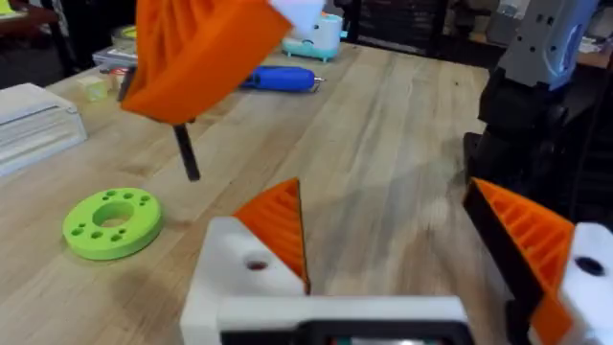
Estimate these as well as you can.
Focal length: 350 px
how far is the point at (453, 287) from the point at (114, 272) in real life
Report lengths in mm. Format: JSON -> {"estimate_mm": 320}
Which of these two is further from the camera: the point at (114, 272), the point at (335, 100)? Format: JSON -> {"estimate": "point at (335, 100)"}
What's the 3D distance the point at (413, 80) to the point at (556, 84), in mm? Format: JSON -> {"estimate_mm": 401}
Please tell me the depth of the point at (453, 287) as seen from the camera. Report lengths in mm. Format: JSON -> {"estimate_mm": 338}
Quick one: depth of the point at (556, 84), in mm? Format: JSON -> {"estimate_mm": 385}
